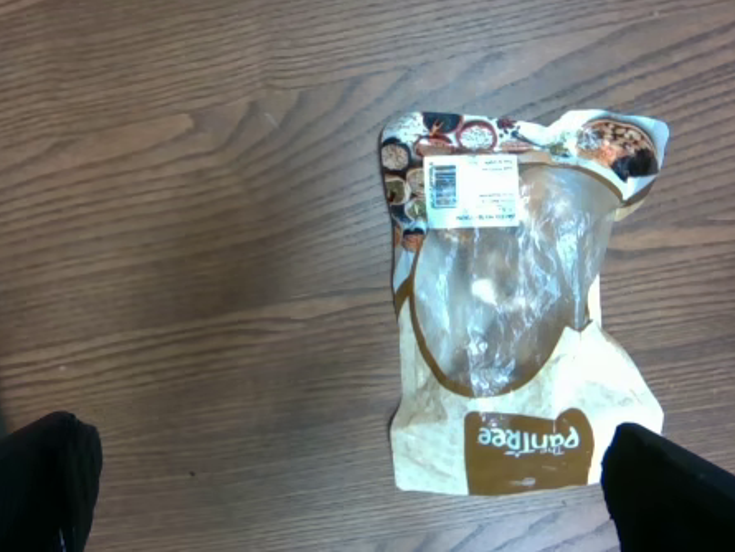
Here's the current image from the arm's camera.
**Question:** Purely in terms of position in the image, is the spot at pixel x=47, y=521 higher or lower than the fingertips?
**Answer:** lower

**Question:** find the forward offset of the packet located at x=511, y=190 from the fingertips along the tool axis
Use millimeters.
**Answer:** 195 millimeters

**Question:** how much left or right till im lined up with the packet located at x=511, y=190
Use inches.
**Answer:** 3.4 inches right

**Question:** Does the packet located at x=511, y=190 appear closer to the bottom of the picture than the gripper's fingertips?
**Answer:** no

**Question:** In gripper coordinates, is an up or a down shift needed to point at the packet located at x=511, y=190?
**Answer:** down

